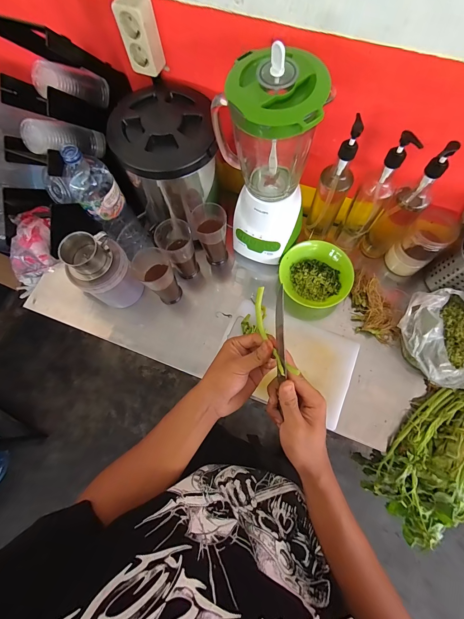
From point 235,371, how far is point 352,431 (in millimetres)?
381

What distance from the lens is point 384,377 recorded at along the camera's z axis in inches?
25.32

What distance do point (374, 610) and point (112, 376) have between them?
1.374 meters

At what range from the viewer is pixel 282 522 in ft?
1.285

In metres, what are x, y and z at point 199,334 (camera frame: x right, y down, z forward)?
(-0.080, 0.062, 0.717)

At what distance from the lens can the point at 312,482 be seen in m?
0.361

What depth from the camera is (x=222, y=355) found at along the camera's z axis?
0.415 metres

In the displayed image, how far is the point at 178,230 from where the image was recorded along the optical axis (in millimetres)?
730

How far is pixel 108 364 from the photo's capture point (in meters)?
1.480

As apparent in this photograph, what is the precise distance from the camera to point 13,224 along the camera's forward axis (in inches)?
24.38

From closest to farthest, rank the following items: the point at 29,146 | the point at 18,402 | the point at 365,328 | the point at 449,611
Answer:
1. the point at 29,146
2. the point at 365,328
3. the point at 449,611
4. the point at 18,402

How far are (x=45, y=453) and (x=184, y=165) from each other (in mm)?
1499

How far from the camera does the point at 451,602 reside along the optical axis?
3.577 feet

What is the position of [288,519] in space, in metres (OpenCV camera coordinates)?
(0.079, 0.288, 0.392)

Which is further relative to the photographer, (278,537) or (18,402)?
(18,402)

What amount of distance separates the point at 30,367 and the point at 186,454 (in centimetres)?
151.0

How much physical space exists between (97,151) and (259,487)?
722mm

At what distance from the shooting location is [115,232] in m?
0.771

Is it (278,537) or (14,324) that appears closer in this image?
(278,537)

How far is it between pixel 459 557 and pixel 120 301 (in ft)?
5.293

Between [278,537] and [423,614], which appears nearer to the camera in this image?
[278,537]

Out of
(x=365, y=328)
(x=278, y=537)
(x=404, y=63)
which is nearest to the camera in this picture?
(x=278, y=537)

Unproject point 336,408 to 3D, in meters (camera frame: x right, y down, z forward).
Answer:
(0.232, 0.219, 0.624)
